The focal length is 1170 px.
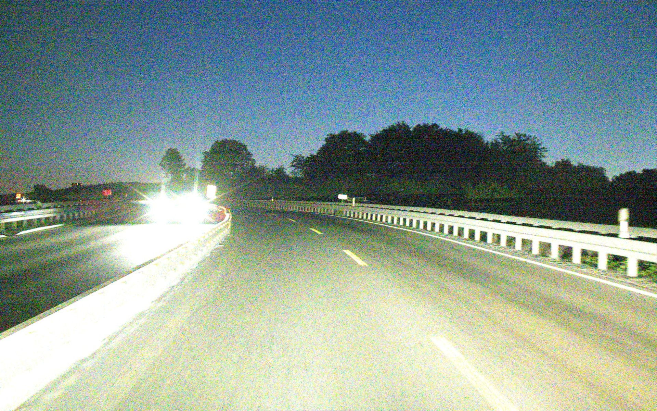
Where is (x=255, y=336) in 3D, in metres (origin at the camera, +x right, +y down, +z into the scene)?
(-0.73, 1.38, 12.05)

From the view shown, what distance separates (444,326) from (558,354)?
7.43 ft

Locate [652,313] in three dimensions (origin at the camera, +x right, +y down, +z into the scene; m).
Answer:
(4.10, 1.40, 14.76)

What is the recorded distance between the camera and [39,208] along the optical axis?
136 feet

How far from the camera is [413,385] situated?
9.16m

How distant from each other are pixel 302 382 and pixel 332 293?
796cm

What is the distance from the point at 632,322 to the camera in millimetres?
13952

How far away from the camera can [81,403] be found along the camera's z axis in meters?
8.22

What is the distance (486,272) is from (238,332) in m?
10.0

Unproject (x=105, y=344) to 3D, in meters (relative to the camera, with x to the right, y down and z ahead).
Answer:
(-2.06, 1.32, 10.93)

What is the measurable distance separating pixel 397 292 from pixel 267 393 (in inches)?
346

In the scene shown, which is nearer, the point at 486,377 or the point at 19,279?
the point at 486,377

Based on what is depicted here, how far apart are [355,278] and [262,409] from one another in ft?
39.1

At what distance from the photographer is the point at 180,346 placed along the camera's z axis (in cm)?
1124

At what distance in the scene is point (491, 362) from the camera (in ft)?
34.2

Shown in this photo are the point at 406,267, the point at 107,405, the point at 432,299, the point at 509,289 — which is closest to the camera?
the point at 107,405

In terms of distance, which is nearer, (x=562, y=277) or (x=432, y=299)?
(x=432, y=299)

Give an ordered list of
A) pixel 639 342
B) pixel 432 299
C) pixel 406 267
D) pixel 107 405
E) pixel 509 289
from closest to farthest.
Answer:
1. pixel 107 405
2. pixel 639 342
3. pixel 432 299
4. pixel 509 289
5. pixel 406 267

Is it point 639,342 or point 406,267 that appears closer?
point 639,342

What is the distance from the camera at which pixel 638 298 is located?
1651 cm

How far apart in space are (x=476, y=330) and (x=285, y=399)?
4774 mm

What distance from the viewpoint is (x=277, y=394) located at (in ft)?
28.3

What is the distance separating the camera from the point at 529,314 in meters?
14.5
